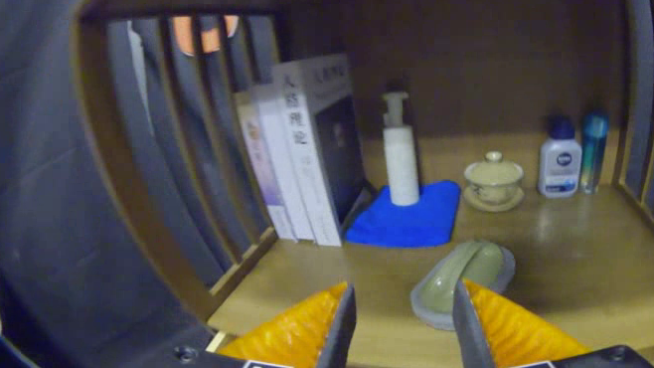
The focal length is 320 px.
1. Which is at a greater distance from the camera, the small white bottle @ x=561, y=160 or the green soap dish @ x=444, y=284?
The small white bottle.
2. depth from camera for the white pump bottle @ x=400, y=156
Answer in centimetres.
Approximately 42.8 cm.
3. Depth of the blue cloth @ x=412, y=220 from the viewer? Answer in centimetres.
Approximately 40.1 cm.
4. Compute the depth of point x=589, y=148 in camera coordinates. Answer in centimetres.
Approximately 33.3 cm.
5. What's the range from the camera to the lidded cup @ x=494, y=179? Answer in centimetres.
Approximately 36.6 cm.
